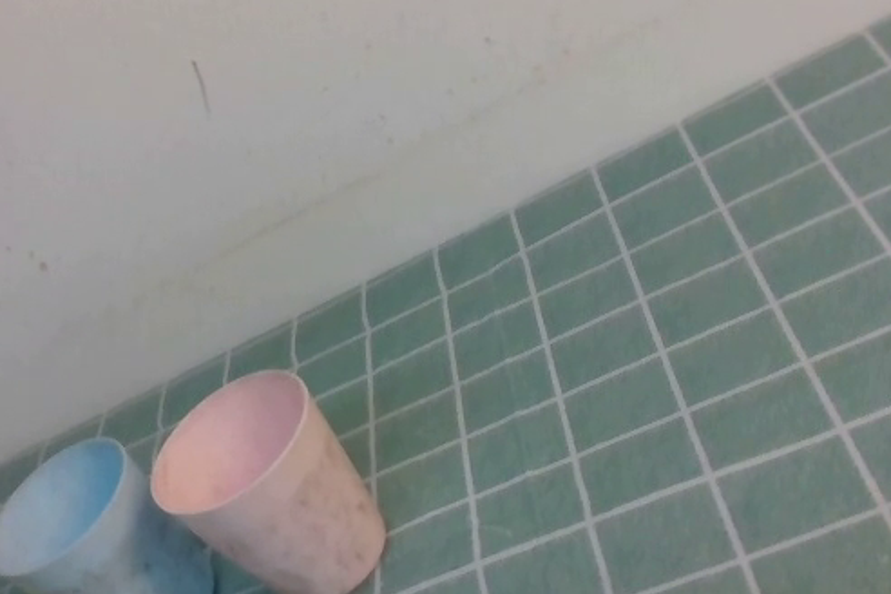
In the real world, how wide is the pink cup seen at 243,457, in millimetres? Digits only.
64
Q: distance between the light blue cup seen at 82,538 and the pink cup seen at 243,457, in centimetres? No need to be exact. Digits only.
8
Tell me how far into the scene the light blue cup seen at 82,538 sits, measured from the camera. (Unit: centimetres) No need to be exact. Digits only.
44
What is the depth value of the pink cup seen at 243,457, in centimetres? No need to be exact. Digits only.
47
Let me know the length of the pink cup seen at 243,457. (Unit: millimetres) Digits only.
103
